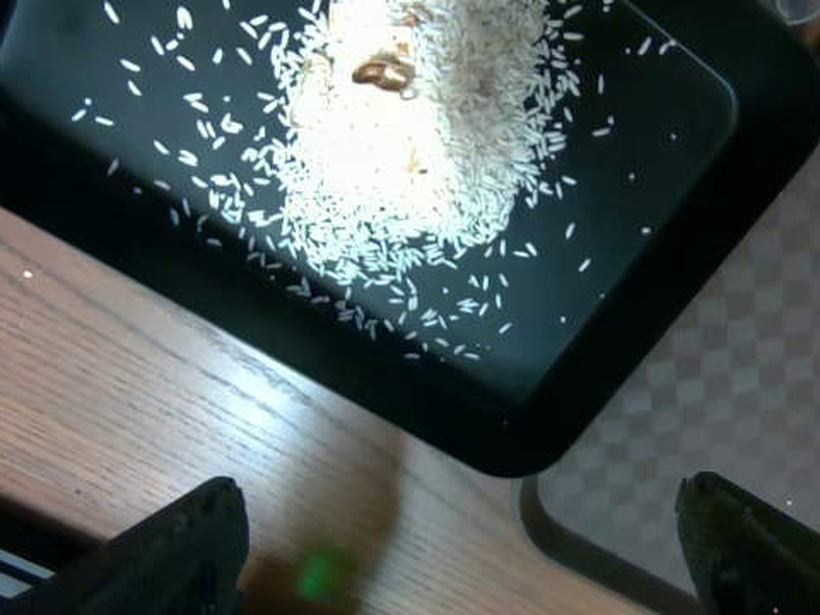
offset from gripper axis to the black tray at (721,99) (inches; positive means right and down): (4.0, -2.0)
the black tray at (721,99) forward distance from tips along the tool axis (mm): 157
